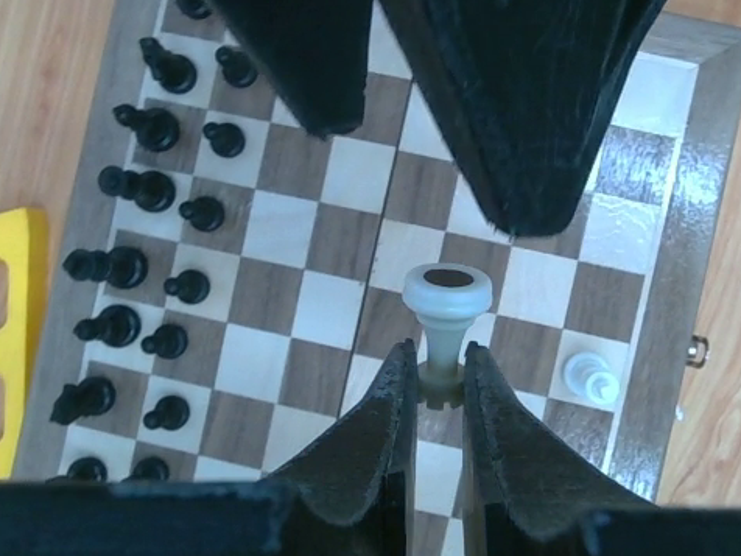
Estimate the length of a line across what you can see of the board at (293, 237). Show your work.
True size ≈ 28.6 cm
Endpoints: (71, 201), (696, 304)
Apparent size = √((696 − 71)² + (304 − 201)²) = 633 px
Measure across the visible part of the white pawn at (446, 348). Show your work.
True size ≈ 2.8 cm
Endpoints: (446, 263), (446, 402)
Apparent size = 402 − 263 = 139 px
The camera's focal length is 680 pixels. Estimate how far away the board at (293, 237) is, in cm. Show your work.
Depth = focal length × true size / apparent size = 680 × 28.6 / 633 = 30.7 cm
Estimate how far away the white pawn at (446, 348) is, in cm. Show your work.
Depth = focal length × true size / apparent size = 680 × 2.8 / 139 = 13.7 cm
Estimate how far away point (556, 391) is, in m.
0.296
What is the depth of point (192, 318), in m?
0.303
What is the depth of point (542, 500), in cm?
7.2
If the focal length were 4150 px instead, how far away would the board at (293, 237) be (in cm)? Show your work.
Depth = focal length × true size / apparent size = 4150 × 28.6 / 633 = 187.5 cm
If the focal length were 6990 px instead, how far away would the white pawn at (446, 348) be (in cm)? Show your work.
Depth = focal length × true size / apparent size = 6990 × 2.8 / 139 = 140.8 cm
